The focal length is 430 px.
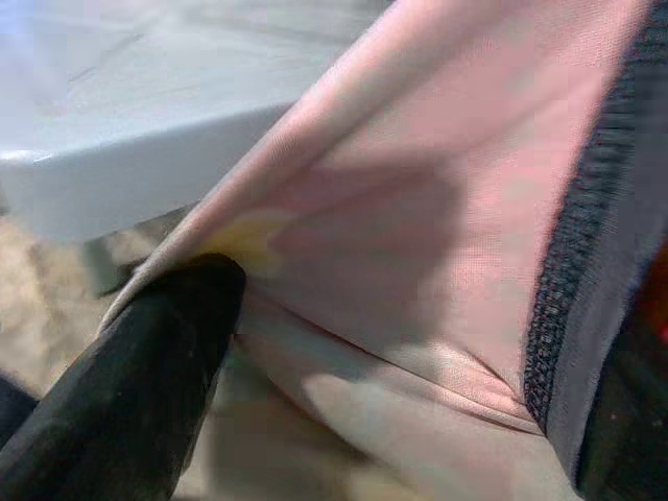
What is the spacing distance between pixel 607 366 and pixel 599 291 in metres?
0.011

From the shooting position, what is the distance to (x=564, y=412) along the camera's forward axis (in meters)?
0.071

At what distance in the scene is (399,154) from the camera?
0.243 feet

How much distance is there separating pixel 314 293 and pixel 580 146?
0.060m

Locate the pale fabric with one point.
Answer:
(419, 229)

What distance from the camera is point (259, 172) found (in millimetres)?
72

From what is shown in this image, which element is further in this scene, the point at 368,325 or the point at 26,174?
the point at 26,174

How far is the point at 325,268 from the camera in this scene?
0.307ft

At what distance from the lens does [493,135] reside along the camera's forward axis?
0.239ft

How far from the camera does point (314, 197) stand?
0.261 ft

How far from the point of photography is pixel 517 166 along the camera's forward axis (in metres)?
0.074

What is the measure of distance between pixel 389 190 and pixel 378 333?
3.5cm

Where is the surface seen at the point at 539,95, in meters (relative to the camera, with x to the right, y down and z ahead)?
(0.033, -0.025, 0.069)

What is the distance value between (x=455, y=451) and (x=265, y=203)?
70 millimetres

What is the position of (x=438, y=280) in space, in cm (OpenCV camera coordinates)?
(2.2, 0.6, 9.0)

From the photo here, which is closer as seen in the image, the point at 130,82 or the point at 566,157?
the point at 566,157

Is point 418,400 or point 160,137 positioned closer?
point 418,400

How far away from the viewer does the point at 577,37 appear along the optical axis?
0.063 m
